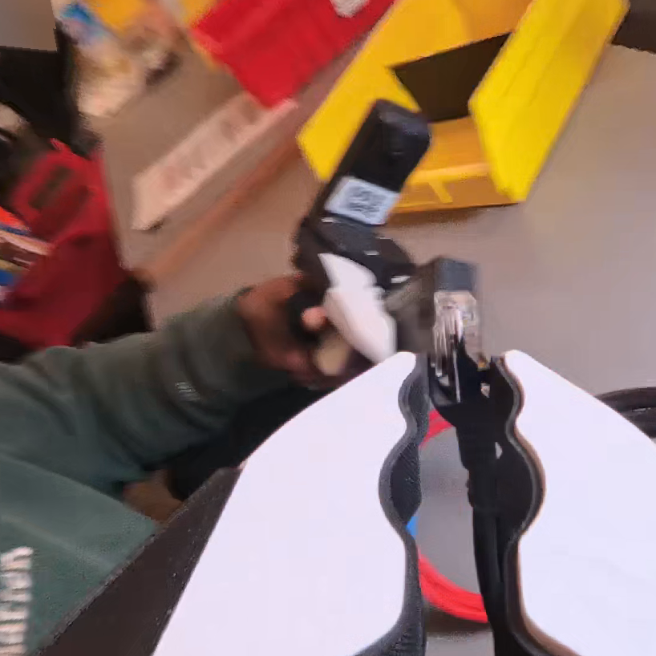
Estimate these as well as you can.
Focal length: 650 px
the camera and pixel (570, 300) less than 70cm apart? Yes.
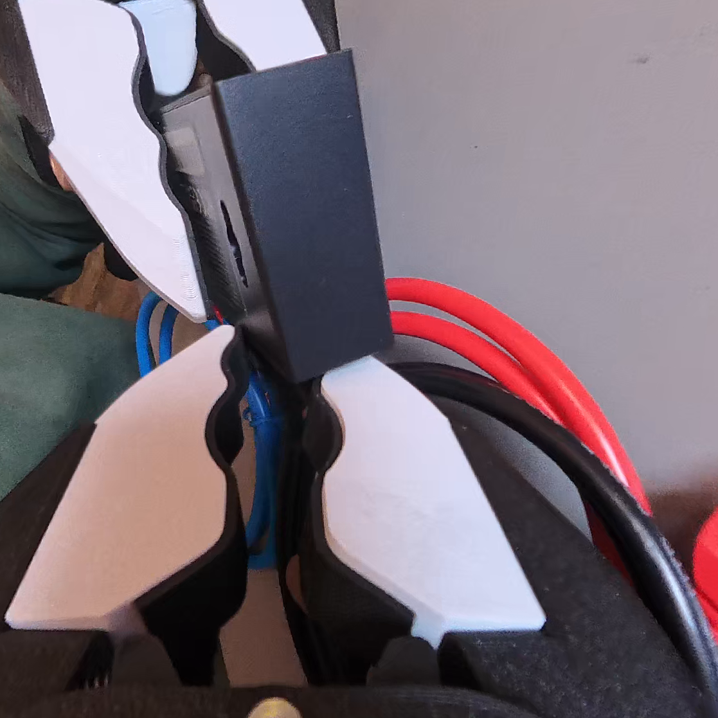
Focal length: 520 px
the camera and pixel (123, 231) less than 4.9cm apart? No.
